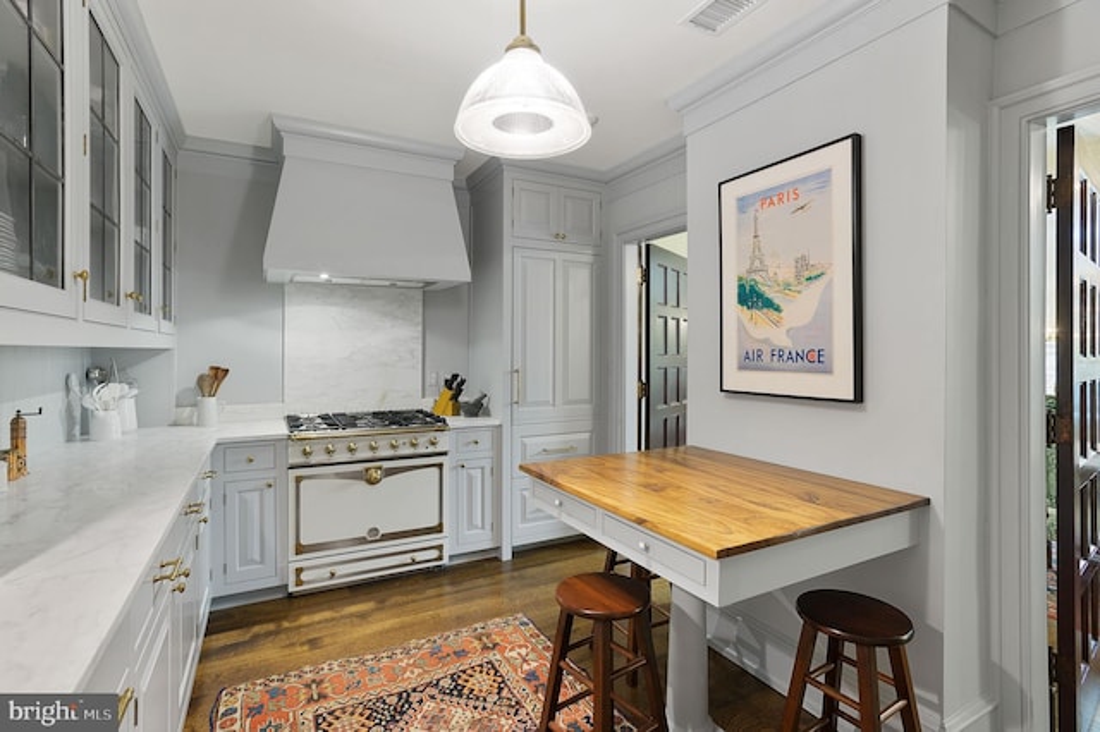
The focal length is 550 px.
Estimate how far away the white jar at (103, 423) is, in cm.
254.1
